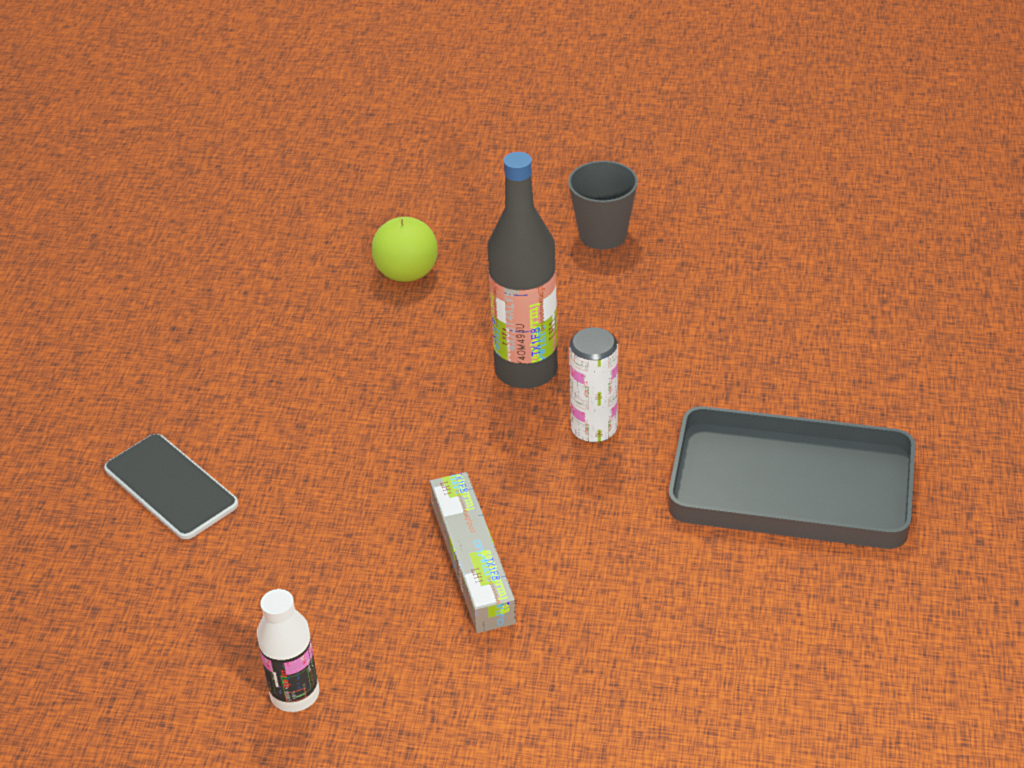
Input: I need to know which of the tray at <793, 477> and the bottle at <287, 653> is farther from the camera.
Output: The tray
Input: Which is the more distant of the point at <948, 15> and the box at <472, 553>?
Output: The point at <948, 15>
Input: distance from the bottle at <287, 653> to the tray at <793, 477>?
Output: 2.0 ft
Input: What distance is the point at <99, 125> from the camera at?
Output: 8.2 ft
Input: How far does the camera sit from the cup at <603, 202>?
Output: 7.1 ft
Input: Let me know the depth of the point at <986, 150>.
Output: 7.7 ft
